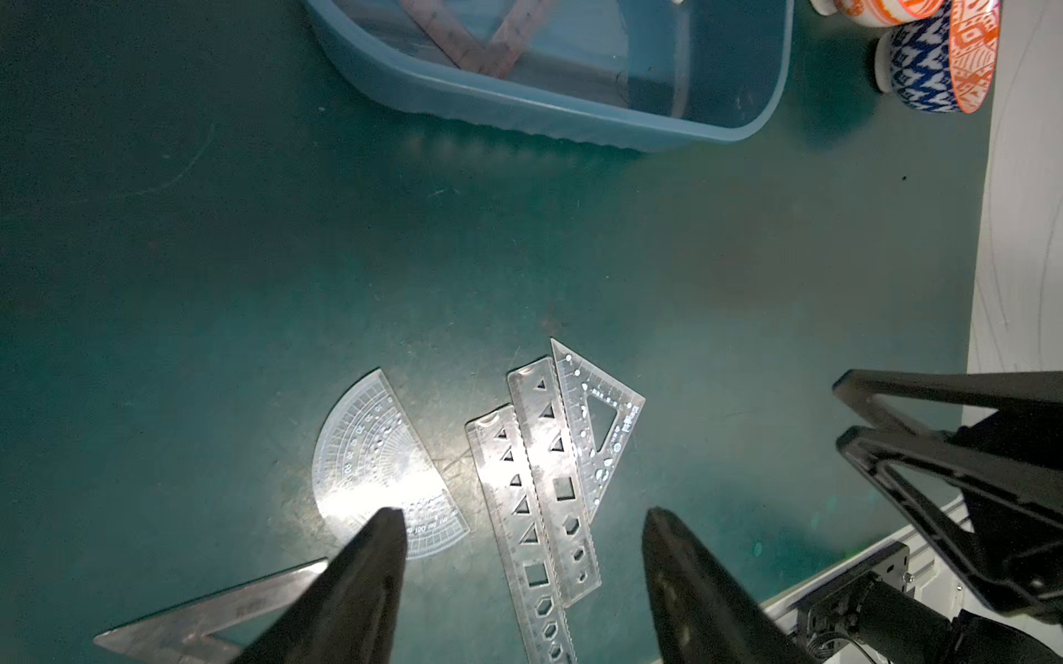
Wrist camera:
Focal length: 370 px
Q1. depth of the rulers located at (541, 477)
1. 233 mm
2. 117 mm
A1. 1. 233 mm

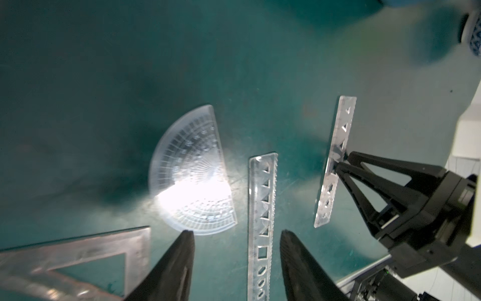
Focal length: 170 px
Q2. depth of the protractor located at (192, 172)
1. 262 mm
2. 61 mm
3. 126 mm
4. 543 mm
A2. 3. 126 mm

